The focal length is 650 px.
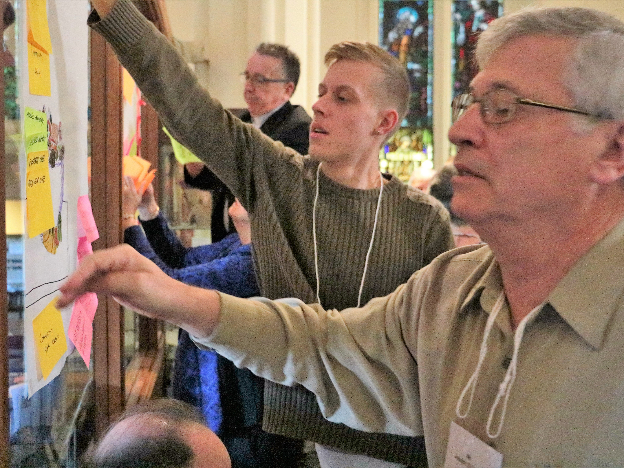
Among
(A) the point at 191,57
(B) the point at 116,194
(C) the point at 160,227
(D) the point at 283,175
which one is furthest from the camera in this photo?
(A) the point at 191,57

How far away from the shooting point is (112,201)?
5.94 ft

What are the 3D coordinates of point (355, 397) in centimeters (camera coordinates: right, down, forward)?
(7, 28, 112)

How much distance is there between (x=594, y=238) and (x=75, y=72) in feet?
3.31

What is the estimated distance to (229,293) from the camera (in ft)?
6.56

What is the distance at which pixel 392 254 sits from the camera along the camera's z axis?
59.3 inches

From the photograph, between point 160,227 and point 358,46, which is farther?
point 160,227

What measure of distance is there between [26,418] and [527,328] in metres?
0.82

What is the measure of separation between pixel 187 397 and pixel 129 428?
1.05 m

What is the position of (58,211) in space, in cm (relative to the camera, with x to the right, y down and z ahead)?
(-45, -4, 115)

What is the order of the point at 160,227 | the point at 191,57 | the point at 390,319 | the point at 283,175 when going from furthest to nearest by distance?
the point at 191,57 > the point at 160,227 > the point at 283,175 > the point at 390,319

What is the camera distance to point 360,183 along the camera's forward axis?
1.56 metres

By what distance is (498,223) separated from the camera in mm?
911

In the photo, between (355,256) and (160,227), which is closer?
(355,256)

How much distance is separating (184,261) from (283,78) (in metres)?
0.86

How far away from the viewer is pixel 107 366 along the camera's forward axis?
1901mm

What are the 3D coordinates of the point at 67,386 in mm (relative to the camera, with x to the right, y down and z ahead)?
(-545, 340, 1429)

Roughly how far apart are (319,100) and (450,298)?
2.46ft

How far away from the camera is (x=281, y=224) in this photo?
1.48m

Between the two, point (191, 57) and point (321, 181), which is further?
point (191, 57)

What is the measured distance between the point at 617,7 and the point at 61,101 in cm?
513

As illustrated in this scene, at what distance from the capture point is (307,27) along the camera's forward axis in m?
4.59

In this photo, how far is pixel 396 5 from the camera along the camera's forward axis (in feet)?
21.1
